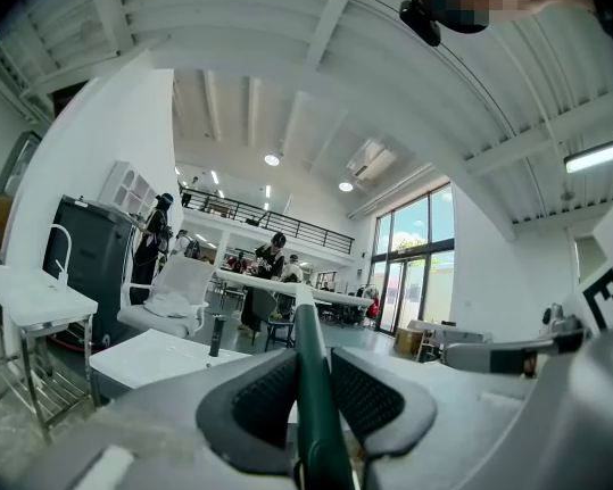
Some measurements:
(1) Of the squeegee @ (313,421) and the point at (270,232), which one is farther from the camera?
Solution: point at (270,232)
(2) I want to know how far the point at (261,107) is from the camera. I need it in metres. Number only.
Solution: 4.65
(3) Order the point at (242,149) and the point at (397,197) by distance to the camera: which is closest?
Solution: point at (397,197)
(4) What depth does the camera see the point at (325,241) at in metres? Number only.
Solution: 6.68
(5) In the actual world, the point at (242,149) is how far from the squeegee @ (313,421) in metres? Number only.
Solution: 7.67
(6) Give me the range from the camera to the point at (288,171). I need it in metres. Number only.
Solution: 6.59
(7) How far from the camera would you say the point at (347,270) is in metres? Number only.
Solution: 6.69
